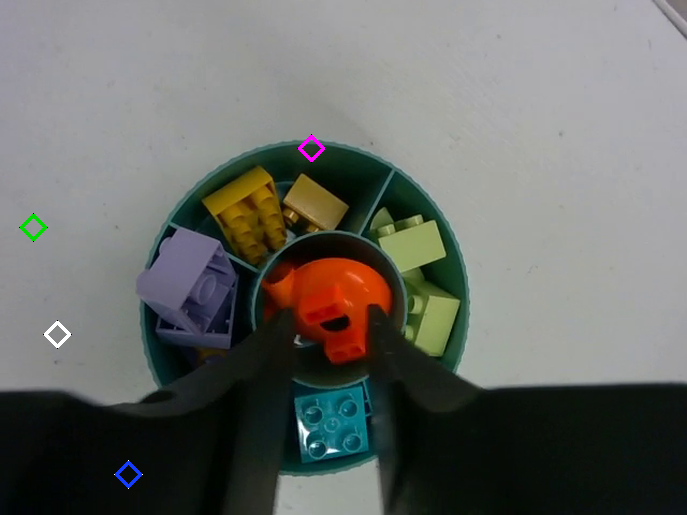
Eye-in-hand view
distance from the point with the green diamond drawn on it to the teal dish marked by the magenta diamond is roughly 7 in
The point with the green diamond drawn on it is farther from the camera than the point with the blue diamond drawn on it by 8 in.
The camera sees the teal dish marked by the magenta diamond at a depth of 8 in.
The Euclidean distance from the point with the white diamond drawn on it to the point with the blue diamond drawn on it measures 10 in.
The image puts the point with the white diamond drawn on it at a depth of 10 in.
